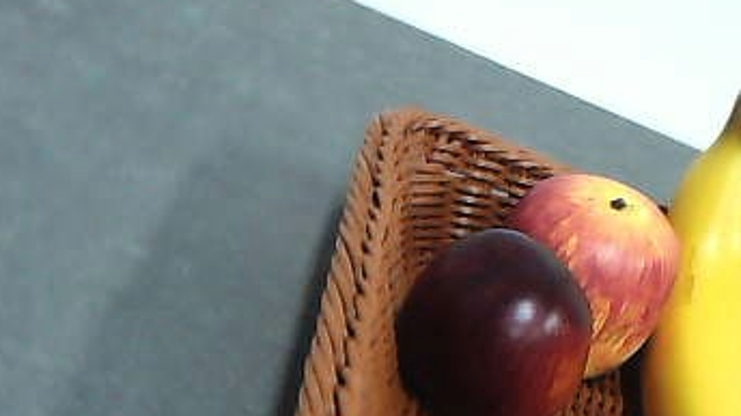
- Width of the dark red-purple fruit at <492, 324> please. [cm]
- 6.3 centimeters
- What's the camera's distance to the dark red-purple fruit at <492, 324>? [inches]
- 11.7 inches
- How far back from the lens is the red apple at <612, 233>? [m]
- 0.344 meters
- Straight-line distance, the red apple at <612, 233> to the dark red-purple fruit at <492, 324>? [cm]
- 7.2 centimeters
